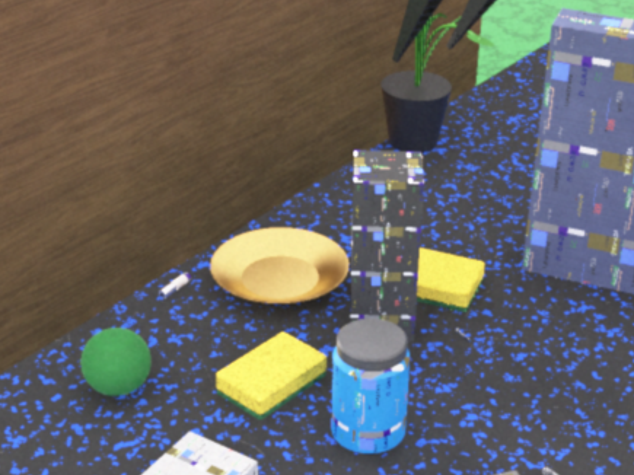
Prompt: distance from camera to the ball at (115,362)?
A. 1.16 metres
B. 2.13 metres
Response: A

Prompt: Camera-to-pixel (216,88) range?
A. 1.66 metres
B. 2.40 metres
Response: A

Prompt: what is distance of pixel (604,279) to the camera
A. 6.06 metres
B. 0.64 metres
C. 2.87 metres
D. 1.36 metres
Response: D

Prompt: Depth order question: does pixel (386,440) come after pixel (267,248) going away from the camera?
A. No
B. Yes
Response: A

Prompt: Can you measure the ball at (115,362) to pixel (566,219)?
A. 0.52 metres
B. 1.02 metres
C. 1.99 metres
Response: A

